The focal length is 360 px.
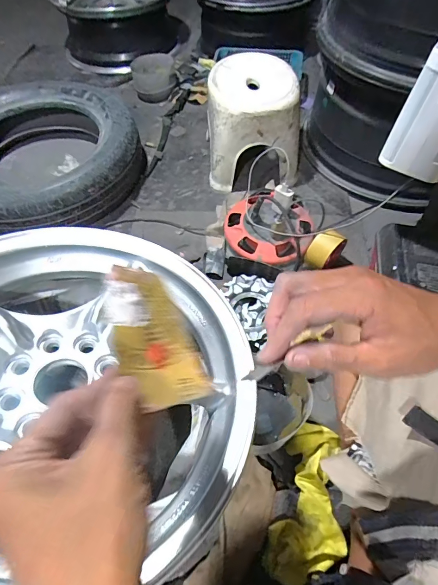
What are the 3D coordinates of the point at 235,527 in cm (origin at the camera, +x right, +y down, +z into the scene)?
(2.6, 36.5, 56.5)

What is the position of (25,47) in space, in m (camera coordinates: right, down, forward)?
(-0.678, -0.860, 1.275)

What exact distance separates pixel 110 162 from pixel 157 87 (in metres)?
0.465

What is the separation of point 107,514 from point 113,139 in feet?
2.895

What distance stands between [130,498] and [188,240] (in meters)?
0.790

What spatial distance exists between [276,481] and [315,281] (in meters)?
0.468

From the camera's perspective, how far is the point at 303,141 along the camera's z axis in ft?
3.586

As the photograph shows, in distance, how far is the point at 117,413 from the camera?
0.193 metres

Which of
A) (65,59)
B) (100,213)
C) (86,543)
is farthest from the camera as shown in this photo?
(65,59)

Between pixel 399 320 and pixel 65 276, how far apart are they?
1.361ft

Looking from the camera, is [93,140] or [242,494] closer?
[242,494]

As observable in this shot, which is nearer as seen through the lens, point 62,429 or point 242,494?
point 62,429

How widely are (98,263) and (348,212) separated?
69.1 cm

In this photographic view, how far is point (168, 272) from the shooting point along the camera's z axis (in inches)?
19.27

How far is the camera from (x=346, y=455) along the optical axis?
1.582ft

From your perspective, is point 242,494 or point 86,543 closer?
point 86,543

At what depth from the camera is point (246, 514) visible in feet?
1.897

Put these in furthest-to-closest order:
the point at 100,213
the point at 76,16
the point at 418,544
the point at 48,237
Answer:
the point at 76,16
the point at 100,213
the point at 48,237
the point at 418,544

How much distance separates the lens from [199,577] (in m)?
0.523

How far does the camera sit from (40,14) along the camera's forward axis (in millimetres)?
1200

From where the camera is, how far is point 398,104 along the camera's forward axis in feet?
2.490

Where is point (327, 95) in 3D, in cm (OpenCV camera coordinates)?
(27.2, -49.3, 91.0)

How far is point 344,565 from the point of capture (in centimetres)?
49.8
